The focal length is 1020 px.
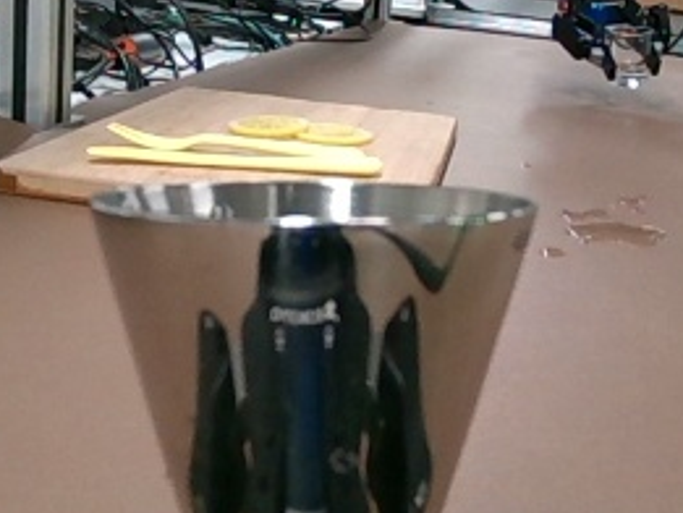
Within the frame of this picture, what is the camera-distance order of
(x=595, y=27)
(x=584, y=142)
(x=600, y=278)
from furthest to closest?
(x=595, y=27) → (x=584, y=142) → (x=600, y=278)

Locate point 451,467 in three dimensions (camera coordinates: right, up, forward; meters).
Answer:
(0.012, -0.023, 0.114)

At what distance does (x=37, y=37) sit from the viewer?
0.68 metres

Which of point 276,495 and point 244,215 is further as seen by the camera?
point 244,215

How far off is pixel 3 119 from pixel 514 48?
1.10 metres

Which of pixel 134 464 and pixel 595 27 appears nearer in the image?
pixel 134 464

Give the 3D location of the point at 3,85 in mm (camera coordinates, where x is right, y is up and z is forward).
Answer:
(-230, 118, 695)

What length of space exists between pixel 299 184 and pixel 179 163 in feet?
1.43

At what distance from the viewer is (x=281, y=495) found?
10.4 cm

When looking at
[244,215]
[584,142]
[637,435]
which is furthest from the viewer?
[584,142]

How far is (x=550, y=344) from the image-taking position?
0.43m

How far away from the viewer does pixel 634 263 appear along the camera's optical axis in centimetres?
54.7

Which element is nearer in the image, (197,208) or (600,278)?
(197,208)

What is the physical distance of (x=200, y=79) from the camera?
3.316 ft

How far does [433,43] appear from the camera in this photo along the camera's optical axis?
154.5 centimetres

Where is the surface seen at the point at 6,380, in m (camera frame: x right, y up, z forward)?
(-0.114, -0.042, 0.355)

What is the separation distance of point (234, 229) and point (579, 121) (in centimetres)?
93.3

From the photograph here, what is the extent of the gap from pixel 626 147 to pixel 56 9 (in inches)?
19.10

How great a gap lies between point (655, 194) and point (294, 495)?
2.147 ft

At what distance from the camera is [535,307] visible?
470 mm

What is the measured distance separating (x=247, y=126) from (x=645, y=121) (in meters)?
0.50

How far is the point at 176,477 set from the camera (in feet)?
0.36

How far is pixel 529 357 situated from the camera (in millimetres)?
412
